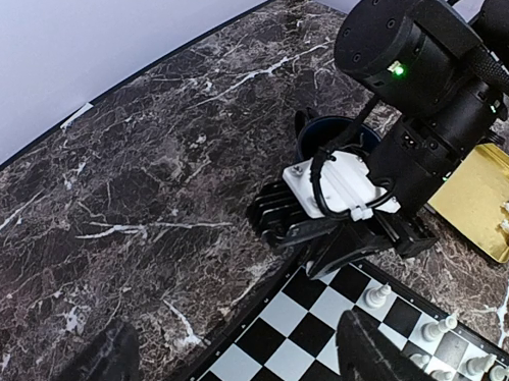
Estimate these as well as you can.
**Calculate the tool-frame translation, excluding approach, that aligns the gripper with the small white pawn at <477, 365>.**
0.223 meters to the right, 0.182 meters down

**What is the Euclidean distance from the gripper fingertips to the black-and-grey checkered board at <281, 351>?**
Approximately 0.211 meters

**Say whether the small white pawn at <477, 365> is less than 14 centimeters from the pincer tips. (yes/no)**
No

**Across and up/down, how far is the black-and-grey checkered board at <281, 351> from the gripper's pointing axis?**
0.040 meters to the right, 0.177 meters down

